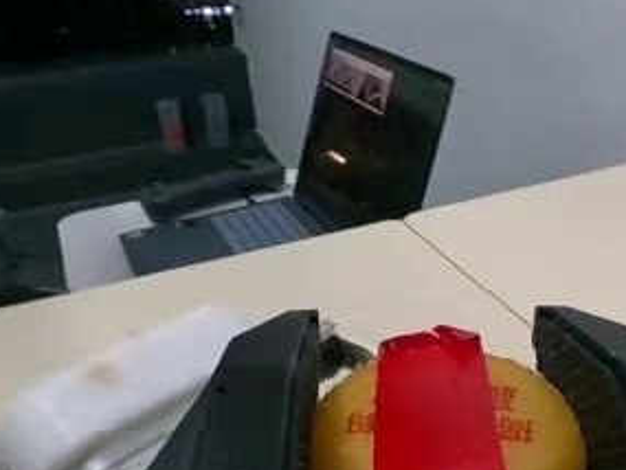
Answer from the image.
**How far away does the laptop @ column 310, row 168 sit from the point where this was shot? Roughly is fine.**
1021 mm

**From where the camera stands, is the point at column 88, row 398 or the point at column 216, row 389 closer?**
The point at column 216, row 389

**Say the depth of the point at column 293, row 411. Roughly is fine.**
74 mm

**What's the depth to the point at column 185, row 363? Roughly is fine.**
129 mm

**What depth does the camera see the point at column 284, row 453 at? Roughly is fine.**
69 mm

